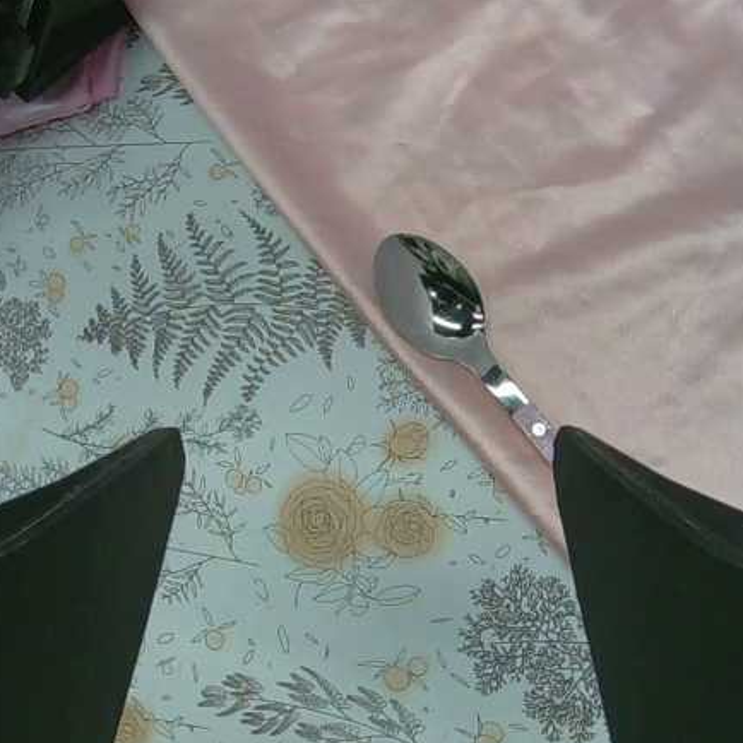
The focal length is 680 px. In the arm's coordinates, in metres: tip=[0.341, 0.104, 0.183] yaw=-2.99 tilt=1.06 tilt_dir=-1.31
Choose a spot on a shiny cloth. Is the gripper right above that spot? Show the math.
Shiny cloth: at (663, 153)
Where the gripper would land: (443, 462)
Error right in the image ≈ 0.105 m
Error up in the image ≈ 0.140 m
Image right, in the arm's axes = (cos(yaw), sin(yaw)) = (cos(-2.99), sin(-2.99)) = (-0.989, -0.151)
Image up, in the arm's axes = (-sin(yaw), cos(yaw)) = (0.151, -0.989)
Move = error right * image right + error up * image up = 0.105 * (-0.989, -0.151) + 0.140 * (0.151, -0.989) = (-0.083, -0.154) m
Goal = tip + move = (0.341, 0.104) + (-0.083, -0.154) = (0.258, -0.050) m
Distance to move = sqrt((-0.083)^2 + (-0.154)^2) = 0.175 m
Lined up (within 0.02 m)? 0.175 >= 0.02, so no
